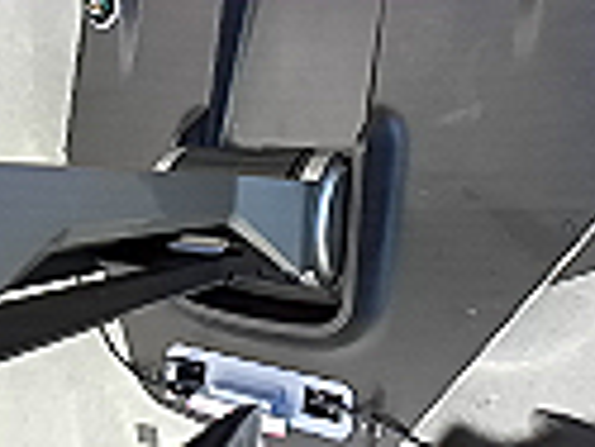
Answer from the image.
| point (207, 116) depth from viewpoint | 0.50 m |
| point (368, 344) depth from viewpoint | 0.39 m |
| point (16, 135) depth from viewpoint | 1.06 m |
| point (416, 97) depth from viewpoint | 0.39 m |
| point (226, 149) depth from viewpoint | 0.42 m |
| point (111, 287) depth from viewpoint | 0.22 m |
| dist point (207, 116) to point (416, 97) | 0.24 m |
